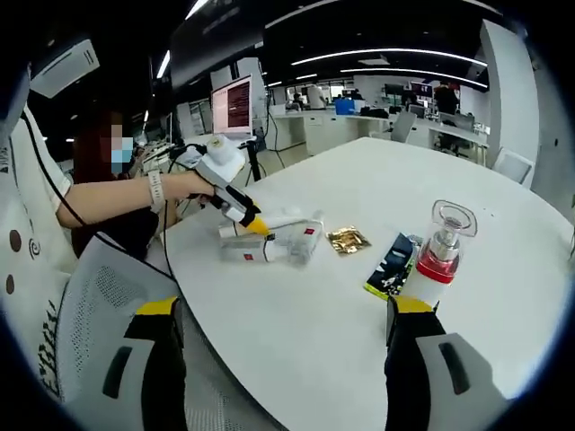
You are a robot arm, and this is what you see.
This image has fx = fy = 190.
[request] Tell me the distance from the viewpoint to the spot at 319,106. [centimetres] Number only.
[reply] 409.8
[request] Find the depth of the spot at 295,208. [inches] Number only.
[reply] 17.4
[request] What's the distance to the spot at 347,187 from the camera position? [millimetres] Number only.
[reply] 502
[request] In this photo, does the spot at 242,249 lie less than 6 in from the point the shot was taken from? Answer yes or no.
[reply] No.
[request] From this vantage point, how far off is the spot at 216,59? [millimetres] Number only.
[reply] 455
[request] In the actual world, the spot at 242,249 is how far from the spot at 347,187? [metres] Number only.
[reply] 0.338
